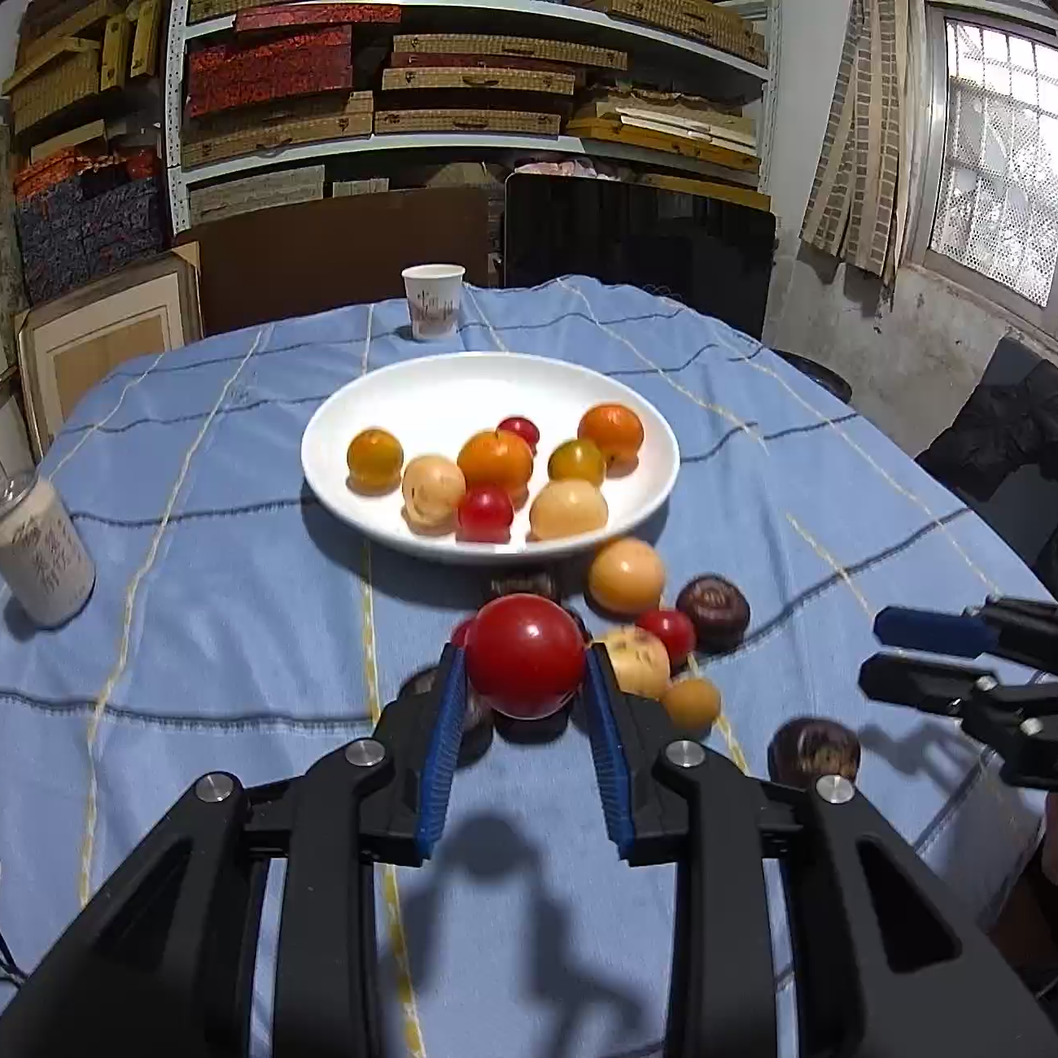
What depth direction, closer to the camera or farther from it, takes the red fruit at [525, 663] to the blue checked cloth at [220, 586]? Farther.
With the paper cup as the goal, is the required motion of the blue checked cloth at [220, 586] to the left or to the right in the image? Right.
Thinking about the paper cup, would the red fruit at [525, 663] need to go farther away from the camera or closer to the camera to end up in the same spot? Farther.
